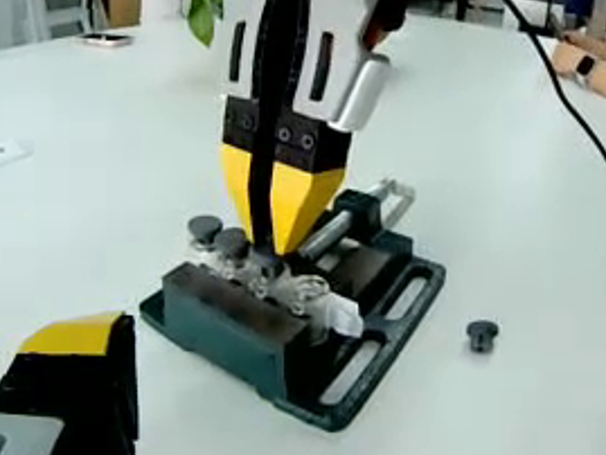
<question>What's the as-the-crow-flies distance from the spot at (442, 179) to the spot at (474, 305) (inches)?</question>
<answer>7.9 in</answer>
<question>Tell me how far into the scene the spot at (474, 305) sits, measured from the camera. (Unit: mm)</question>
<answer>303 mm</answer>
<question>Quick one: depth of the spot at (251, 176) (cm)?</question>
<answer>21.8 cm</answer>
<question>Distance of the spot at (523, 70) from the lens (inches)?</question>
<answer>37.9 in</answer>
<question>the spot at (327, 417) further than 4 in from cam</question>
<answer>yes</answer>
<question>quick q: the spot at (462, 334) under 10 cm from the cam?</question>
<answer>no</answer>
